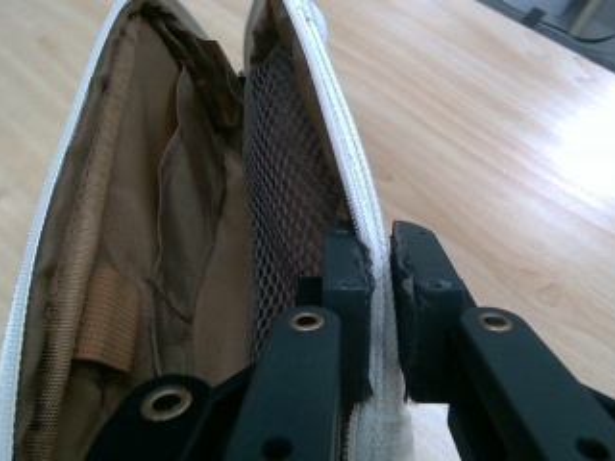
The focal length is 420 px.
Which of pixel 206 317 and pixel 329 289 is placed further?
pixel 206 317

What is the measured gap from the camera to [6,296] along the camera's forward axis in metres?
0.207

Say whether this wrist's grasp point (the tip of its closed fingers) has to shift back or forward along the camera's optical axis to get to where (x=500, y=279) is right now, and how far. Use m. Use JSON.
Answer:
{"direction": "forward", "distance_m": 0.099}

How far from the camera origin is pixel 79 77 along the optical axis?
10.73 inches

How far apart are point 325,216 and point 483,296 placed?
12.6 cm

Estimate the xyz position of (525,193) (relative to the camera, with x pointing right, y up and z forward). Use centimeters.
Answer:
(12.8, 2.2, 23.5)

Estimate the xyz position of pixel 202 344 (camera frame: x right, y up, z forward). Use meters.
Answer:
(-0.047, -0.052, 0.195)

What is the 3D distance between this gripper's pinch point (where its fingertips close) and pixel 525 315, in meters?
0.134

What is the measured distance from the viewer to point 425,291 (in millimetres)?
75

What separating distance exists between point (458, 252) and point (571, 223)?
0.237ft

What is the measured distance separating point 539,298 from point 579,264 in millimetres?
34

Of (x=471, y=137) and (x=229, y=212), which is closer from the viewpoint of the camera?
(x=229, y=212)

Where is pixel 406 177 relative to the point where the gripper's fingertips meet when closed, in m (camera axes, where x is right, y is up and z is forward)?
(0.040, 0.037, 0.128)

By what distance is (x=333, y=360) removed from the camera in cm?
6.2

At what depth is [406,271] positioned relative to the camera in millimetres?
83

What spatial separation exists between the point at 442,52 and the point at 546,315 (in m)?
0.193

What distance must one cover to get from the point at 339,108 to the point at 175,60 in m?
0.113

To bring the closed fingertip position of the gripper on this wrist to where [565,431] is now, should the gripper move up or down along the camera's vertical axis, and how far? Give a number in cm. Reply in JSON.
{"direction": "down", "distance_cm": 1.8}

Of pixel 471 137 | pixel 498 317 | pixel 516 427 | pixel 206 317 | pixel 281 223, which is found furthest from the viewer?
pixel 471 137

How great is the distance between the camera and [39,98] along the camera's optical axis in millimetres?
264

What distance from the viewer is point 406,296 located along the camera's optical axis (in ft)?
0.264

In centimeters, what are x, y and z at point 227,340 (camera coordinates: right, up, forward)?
(-3.6, -5.1, 19.4)

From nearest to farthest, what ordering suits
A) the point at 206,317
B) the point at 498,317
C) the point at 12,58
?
the point at 498,317
the point at 206,317
the point at 12,58

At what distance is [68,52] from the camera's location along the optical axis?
282 mm

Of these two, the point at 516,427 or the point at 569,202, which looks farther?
the point at 569,202

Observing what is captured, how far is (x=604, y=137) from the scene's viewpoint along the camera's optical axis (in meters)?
0.255

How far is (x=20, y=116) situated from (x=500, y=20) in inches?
13.12
